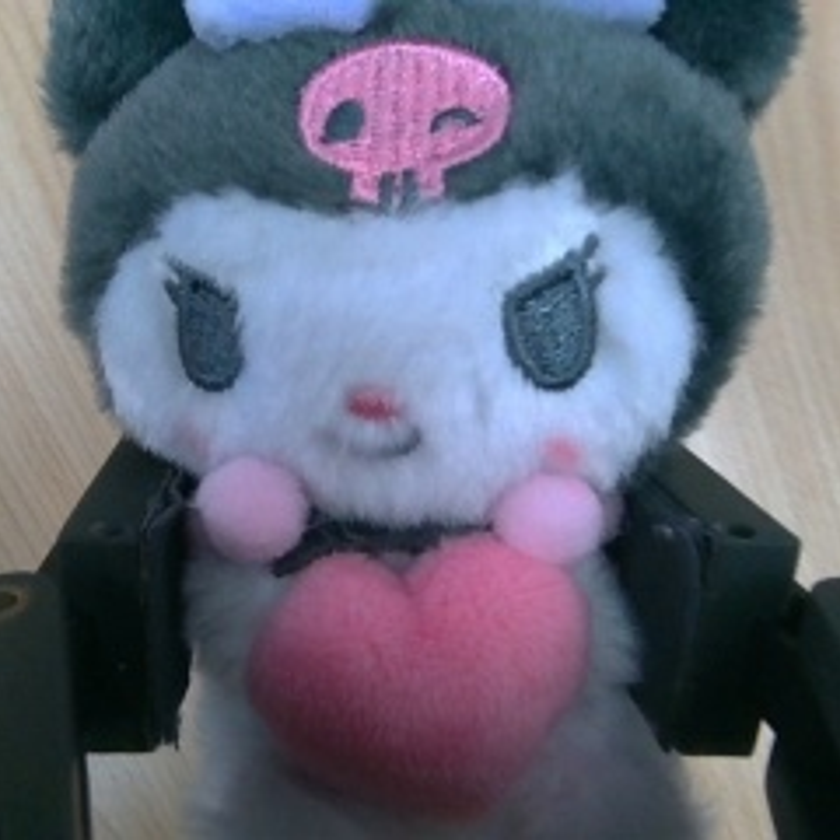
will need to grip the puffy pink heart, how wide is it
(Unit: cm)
2.8
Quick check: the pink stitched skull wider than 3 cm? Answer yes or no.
no
